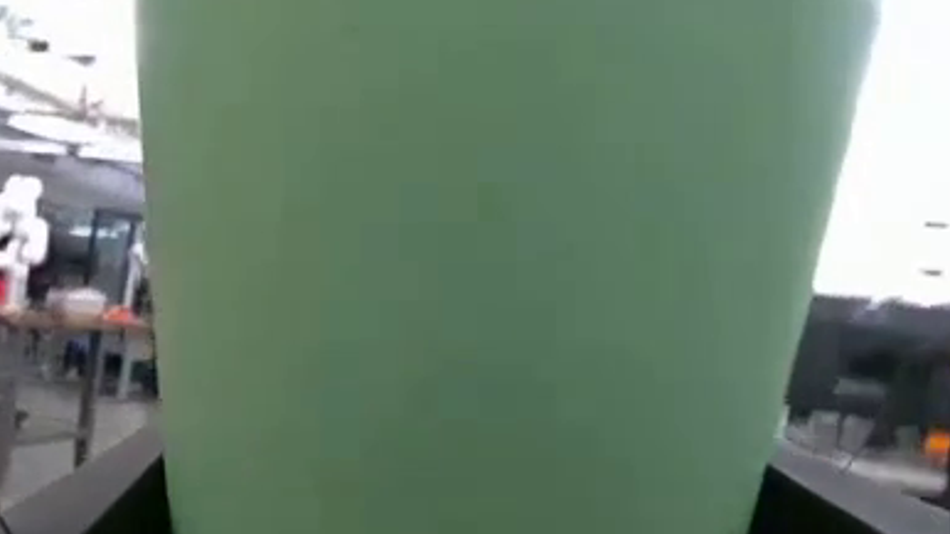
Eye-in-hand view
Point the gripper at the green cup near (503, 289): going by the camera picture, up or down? That's a move up.
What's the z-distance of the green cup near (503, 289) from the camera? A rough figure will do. Estimated at 2 inches.
